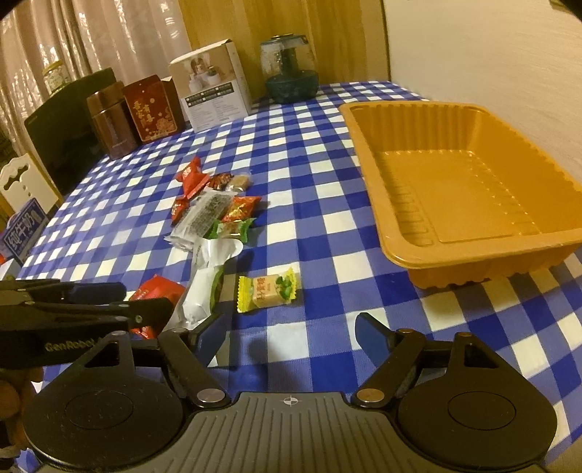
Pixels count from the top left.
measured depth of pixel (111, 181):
46.9 centimeters.
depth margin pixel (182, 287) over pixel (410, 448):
17.2 centimeters.
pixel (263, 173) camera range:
34.2 centimeters.
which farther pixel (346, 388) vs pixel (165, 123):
Pixel (165, 123).
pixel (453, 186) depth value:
25.4 centimeters.
